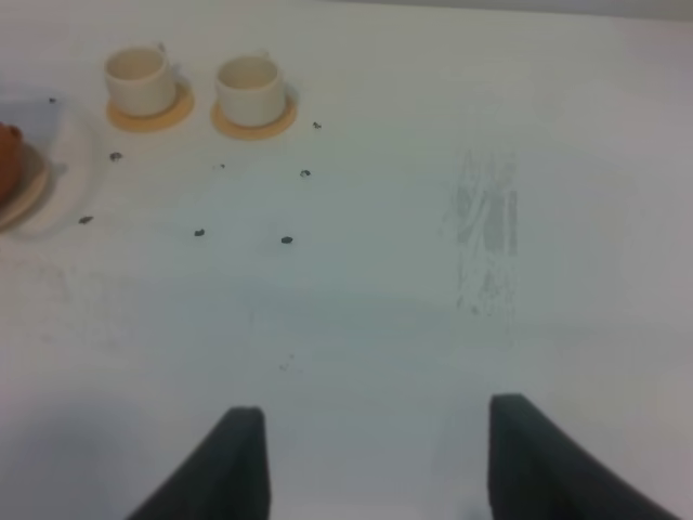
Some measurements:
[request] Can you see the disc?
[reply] Yes.
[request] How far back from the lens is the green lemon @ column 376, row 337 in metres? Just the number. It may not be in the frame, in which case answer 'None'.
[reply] None
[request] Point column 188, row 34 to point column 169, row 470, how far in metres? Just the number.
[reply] 0.461
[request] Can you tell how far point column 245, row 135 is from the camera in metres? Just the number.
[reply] 0.549
